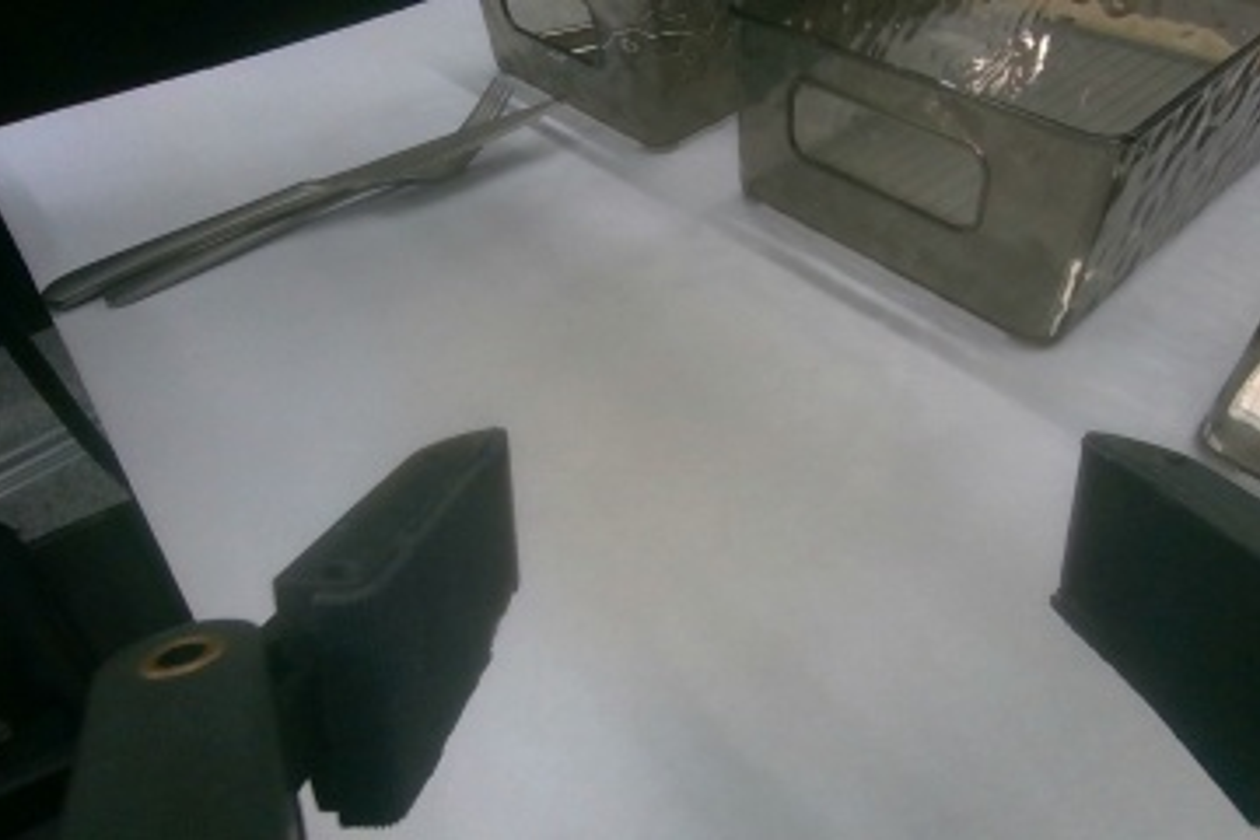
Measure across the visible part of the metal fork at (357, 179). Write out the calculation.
Real size ≈ 18.0 cm
Opposite edges: (105, 295), (499, 115)
Size in pixels = √((499 - 105)² + (295 - 115)²) = 433 px
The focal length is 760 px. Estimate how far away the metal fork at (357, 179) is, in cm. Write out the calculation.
Depth = focal length · real size / size in pixels = 760 · 18.0 / 433 = 31.6 cm
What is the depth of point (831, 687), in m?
0.183
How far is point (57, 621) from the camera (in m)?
0.259
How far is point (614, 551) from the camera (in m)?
0.212
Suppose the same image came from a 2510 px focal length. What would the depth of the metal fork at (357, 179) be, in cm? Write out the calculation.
Depth = focal length · real size / size in pixels = 2510 · 18.0 / 433 = 104.3 cm
